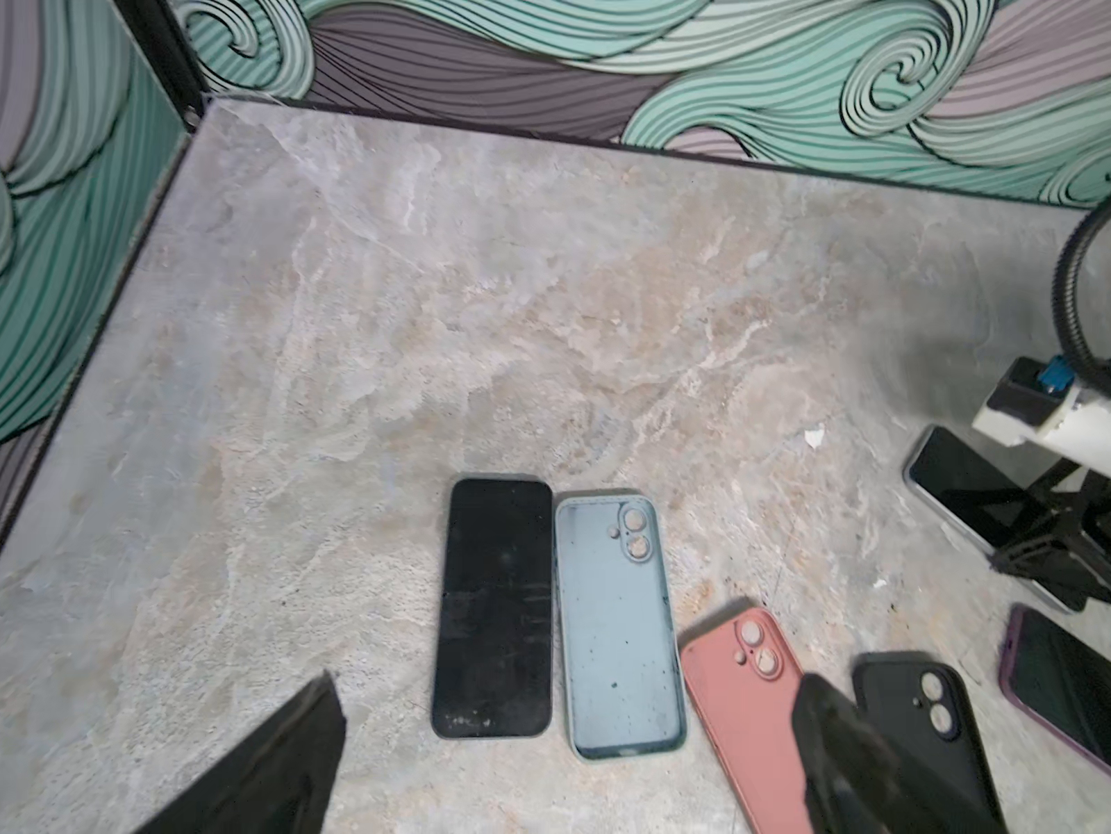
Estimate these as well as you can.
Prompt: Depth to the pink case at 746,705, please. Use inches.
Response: It's roughly 11.9 inches from the lens.

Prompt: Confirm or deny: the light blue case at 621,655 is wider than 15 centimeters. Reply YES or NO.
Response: NO

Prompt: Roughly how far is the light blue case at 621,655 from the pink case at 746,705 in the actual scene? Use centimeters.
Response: Roughly 8.6 centimeters.

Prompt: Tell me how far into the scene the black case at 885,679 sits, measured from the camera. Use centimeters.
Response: Around 31.8 centimeters.

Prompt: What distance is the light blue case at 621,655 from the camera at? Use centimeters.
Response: Looks like 30.2 centimeters.

